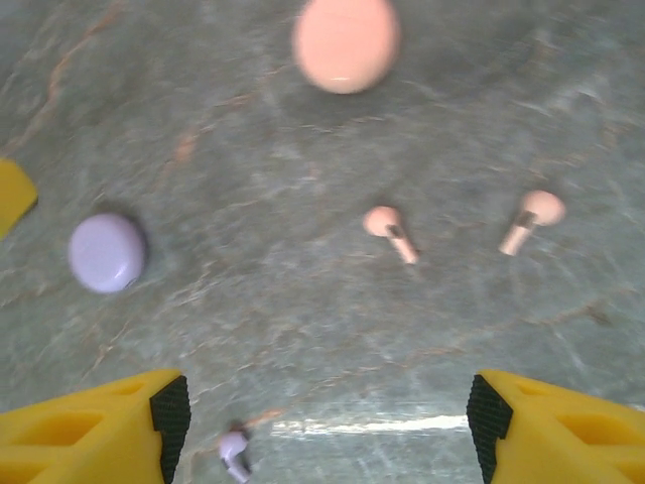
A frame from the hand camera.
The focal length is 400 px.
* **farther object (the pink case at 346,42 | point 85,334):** point 85,334
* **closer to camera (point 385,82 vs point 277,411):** point 385,82
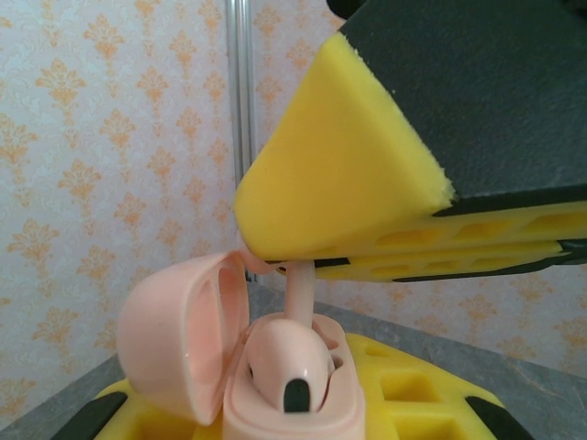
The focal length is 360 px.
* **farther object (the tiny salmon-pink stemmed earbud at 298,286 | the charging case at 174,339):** tiny salmon-pink stemmed earbud
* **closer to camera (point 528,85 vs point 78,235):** point 528,85
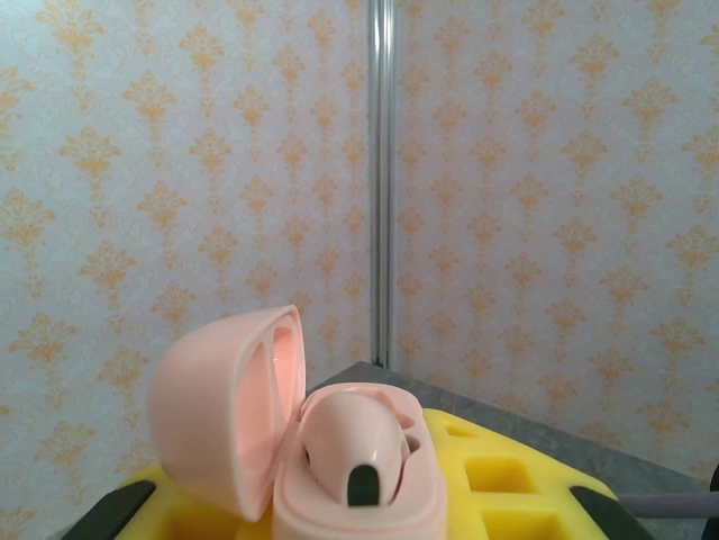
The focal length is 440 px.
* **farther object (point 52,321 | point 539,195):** point 539,195
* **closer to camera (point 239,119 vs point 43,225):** point 43,225
